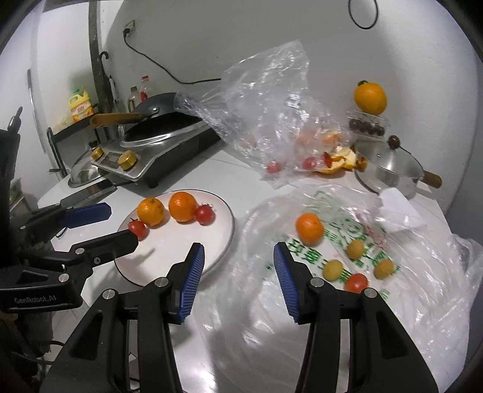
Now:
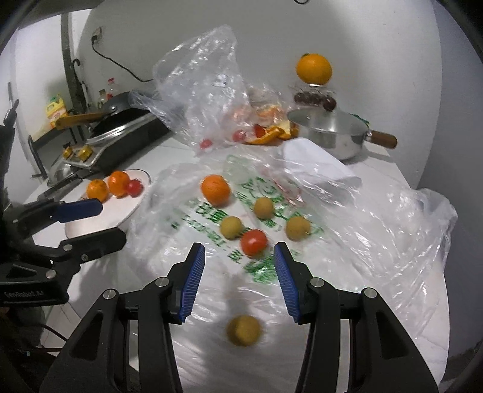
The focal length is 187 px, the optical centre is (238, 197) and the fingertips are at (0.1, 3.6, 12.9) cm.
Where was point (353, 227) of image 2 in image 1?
[424, 268]
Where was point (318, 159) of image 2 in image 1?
[405, 210]
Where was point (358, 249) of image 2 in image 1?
[425, 286]
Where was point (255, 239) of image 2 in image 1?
[360, 282]
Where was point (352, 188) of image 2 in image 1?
[423, 235]
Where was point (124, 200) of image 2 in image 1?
[190, 227]
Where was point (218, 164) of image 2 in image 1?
[306, 200]
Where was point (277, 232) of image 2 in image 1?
[366, 272]
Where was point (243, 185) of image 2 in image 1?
[330, 223]
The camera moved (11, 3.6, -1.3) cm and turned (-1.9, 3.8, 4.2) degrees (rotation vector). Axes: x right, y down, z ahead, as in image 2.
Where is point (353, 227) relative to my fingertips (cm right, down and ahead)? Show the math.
Same point in image 1: (424, 268)
Lens distortion: too large to triangulate
Depth by eye ≈ 18.6 cm
Right of the camera ≈ 13.4 cm
Down from the camera ≈ 3.5 cm
From the fingertips = (right, down, depth) - fingertips = (13.4, 3.5, 18.6) - (0.1, 3.6, 12.9) = (13.3, -0.1, 5.7) cm
Is that point where the fingertips would close? no
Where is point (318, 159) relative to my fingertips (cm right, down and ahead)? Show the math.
Same point in image 1: (405, 210)
Lens distortion: too large to triangulate
Depth by eye ≈ 19.0 cm
Right of the camera ≈ 8.8 cm
Down from the camera ≈ -4.2 cm
From the fingertips = (right, down, depth) - fingertips = (8.8, -4.2, 19.0) - (0.1, 3.6, 12.9) = (8.7, -7.8, 6.1) cm
Is that point where the fingertips would close? no
